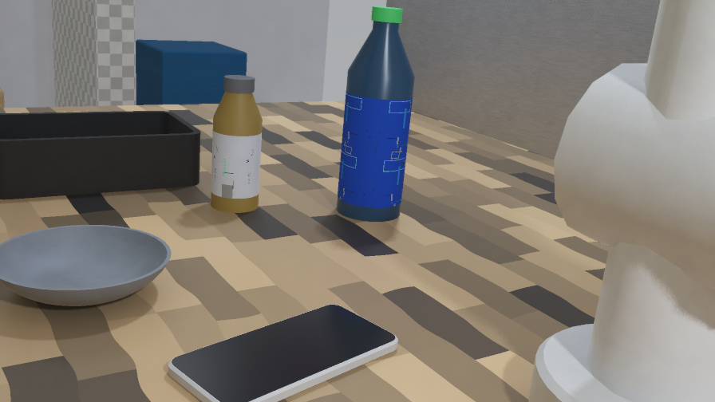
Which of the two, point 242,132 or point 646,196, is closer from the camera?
point 646,196

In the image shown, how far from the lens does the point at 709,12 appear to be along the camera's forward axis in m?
0.340

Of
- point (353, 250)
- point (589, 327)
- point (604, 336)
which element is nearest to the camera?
point (604, 336)

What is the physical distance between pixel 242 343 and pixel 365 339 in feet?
0.268

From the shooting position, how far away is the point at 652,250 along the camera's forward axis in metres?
0.375

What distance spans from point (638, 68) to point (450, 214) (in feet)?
1.336

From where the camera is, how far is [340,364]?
0.460 m

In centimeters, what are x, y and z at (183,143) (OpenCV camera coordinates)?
(-18.8, -6.2, 79.4)

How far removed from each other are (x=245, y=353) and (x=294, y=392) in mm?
46

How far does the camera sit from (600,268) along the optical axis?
68.2cm

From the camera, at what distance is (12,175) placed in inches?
28.18

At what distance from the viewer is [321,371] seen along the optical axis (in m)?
0.450

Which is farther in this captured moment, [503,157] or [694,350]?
[503,157]

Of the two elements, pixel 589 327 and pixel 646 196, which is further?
pixel 589 327

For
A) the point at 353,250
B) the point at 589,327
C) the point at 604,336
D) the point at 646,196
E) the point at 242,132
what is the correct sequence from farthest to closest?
1. the point at 242,132
2. the point at 353,250
3. the point at 589,327
4. the point at 604,336
5. the point at 646,196

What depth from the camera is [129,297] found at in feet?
1.776

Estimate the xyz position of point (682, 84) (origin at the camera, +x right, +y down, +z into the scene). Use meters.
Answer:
(0.156, -0.056, 0.353)

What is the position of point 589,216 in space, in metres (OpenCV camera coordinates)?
(0.127, 0.008, 0.401)

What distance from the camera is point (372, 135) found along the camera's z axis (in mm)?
725

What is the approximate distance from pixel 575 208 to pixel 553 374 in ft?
0.313

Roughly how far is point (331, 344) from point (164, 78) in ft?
5.111

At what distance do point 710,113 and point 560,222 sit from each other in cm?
46.9

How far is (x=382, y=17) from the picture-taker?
710 millimetres
